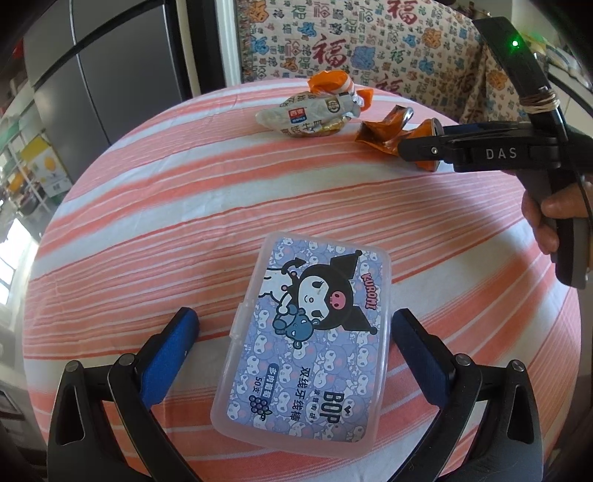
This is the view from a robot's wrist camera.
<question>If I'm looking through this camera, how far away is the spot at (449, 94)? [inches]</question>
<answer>24.5 in</answer>
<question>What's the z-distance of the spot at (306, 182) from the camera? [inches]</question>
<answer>6.7 in</answer>
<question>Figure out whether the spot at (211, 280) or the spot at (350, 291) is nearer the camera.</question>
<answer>The spot at (350, 291)</answer>
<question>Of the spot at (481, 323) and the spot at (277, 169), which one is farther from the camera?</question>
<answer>The spot at (277, 169)</answer>
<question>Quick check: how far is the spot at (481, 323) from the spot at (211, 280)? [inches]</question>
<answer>6.7 in</answer>
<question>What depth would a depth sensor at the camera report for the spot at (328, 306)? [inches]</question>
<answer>3.4 in</answer>
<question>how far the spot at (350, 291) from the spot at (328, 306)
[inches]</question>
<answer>0.4 in</answer>
